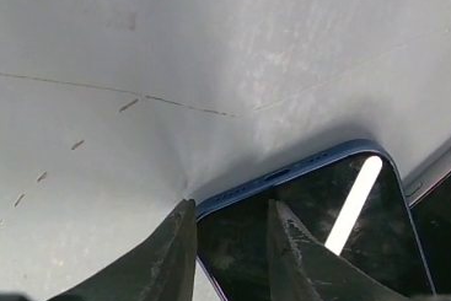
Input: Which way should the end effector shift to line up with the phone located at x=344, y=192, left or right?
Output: Right
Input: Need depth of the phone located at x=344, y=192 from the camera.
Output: 153mm
